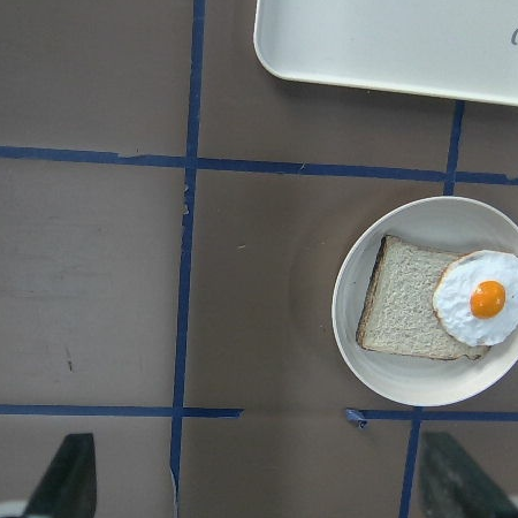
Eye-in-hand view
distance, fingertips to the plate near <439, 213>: 391 mm
